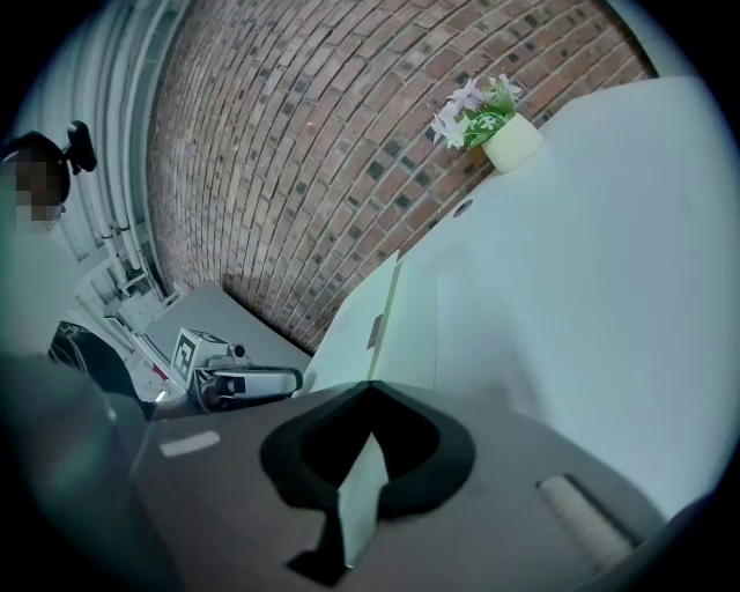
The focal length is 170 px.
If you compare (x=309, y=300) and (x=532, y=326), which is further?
(x=309, y=300)

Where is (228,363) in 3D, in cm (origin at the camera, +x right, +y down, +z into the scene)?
(-18.3, 8.7, 18.0)

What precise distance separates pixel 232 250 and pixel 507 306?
1040 mm

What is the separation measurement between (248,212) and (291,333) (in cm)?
72.8

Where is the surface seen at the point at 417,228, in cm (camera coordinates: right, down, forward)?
(14.3, -20.4, 49.6)

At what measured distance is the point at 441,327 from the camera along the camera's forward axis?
7.24 inches

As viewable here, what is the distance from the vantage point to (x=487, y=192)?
11.47 inches

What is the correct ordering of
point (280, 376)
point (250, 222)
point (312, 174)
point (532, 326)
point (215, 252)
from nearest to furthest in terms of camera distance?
1. point (532, 326)
2. point (280, 376)
3. point (312, 174)
4. point (250, 222)
5. point (215, 252)

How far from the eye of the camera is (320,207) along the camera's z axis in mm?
524

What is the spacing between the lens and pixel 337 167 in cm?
43.8

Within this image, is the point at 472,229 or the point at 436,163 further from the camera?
the point at 436,163

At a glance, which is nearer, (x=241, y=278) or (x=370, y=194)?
(x=370, y=194)

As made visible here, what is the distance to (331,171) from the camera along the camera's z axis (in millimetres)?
448

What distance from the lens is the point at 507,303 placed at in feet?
0.425

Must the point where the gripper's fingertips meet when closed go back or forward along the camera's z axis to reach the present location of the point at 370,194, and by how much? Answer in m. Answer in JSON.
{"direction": "forward", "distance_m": 0.363}

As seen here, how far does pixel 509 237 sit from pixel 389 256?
418mm

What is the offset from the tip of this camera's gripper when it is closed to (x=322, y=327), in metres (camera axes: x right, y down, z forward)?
(-0.252, 0.116, 0.801)

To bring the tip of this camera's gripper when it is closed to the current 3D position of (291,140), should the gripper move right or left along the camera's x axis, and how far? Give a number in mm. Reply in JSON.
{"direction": "left", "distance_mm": 235}

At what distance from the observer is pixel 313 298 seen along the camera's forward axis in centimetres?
78.9

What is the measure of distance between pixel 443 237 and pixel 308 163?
0.457 meters

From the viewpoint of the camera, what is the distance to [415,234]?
50.9 cm

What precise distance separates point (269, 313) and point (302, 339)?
0.253 meters

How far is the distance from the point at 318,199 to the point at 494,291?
55.4 cm

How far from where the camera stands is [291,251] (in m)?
0.657

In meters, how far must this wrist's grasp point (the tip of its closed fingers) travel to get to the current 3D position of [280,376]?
0.117

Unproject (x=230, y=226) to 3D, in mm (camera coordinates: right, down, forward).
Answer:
(-645, -325, 649)

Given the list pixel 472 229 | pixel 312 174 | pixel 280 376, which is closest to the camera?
pixel 280 376
